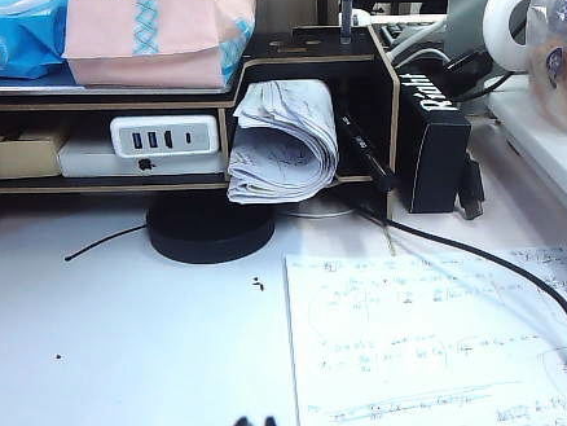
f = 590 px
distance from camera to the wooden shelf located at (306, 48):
0.533 metres
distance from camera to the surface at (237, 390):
0.326 metres
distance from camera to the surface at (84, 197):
0.536 metres
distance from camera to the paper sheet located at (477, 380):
0.325 metres
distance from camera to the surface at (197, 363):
0.345 metres
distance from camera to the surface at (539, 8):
0.485 metres
